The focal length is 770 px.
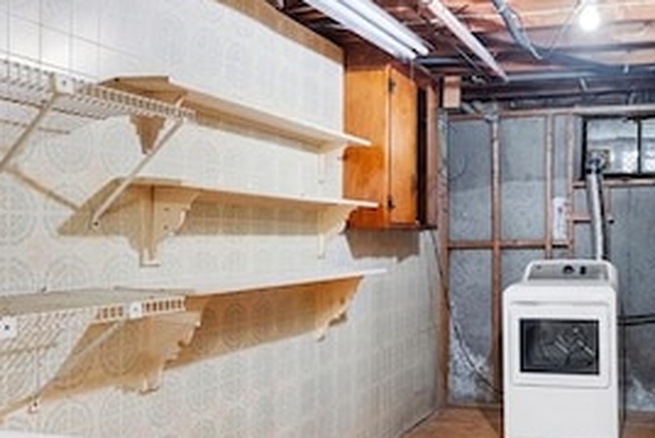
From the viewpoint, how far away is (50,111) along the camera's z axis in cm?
196

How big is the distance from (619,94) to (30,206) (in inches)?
165

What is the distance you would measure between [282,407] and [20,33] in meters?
1.84

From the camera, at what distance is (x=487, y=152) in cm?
556

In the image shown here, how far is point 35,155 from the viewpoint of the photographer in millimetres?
2098

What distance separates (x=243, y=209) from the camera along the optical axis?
10.0 feet

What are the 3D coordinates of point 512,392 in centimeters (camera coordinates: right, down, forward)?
(110, 103, 445)

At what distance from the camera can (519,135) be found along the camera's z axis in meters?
5.45

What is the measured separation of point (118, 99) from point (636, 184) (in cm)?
418

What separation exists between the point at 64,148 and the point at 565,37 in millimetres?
2993

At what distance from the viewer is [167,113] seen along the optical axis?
2.08 m

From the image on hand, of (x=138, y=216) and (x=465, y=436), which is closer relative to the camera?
(x=138, y=216)

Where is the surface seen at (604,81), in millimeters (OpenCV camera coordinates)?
(1885, -929, 4979)

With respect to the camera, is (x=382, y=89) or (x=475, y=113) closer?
(x=382, y=89)

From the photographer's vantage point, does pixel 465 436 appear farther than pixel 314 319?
Yes

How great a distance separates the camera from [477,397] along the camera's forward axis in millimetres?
5554

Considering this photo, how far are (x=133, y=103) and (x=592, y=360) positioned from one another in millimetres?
3305

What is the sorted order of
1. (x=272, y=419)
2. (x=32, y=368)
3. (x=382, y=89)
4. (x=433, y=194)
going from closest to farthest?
(x=32, y=368)
(x=272, y=419)
(x=382, y=89)
(x=433, y=194)

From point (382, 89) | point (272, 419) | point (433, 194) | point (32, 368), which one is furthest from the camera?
point (433, 194)

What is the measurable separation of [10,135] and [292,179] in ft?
4.97

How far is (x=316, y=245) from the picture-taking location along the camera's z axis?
364 cm

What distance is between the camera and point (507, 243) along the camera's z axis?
5.49 meters

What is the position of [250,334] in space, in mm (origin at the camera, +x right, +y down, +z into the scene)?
(-279, 444, 3084)
